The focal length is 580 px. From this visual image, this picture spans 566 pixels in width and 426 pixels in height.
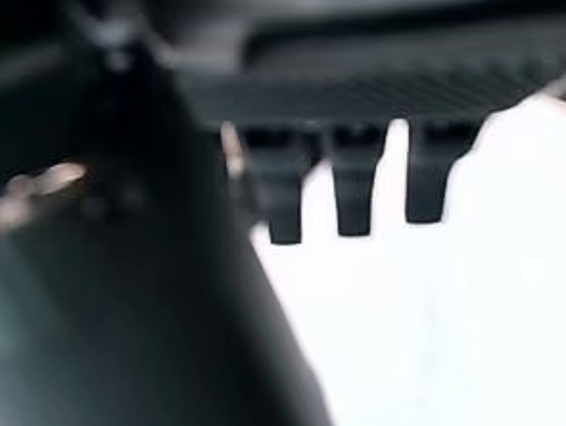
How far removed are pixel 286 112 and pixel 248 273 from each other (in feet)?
0.067

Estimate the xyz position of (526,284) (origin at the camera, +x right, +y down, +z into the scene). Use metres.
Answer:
(0.220, 0.065, 0.499)

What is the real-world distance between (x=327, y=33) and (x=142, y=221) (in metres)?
0.027

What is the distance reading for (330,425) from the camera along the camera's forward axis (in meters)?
0.090

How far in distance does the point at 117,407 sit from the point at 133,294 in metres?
0.014

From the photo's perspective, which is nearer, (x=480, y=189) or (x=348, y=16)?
(x=348, y=16)

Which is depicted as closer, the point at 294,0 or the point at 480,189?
the point at 294,0

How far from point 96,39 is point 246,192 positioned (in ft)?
0.208

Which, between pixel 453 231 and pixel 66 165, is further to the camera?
pixel 453 231

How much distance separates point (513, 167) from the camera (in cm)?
52.4

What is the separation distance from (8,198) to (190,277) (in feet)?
0.063

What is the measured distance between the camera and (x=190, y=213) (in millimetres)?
67

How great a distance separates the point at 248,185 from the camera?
122mm

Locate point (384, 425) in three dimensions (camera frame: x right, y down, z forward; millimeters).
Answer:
(92, 193, 509)

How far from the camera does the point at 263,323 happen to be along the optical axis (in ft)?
0.245

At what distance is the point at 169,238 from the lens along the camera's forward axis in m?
0.065

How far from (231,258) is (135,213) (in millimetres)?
13

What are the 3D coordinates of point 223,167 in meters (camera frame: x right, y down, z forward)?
(-0.007, -0.005, 0.073)

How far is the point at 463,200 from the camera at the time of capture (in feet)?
1.711

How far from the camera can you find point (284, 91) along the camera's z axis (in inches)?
2.59

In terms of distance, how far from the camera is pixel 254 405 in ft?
0.239
